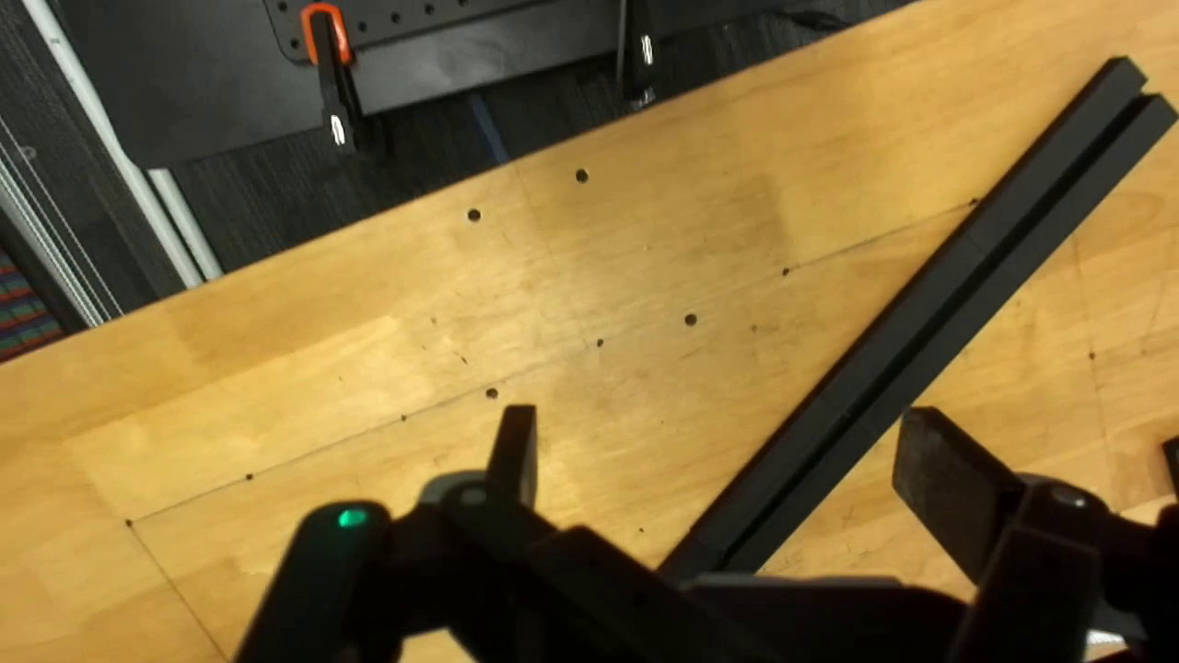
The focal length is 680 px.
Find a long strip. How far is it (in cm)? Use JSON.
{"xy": [747, 521], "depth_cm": 54.8}
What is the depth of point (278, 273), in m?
0.48
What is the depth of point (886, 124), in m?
0.47
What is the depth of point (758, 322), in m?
0.51
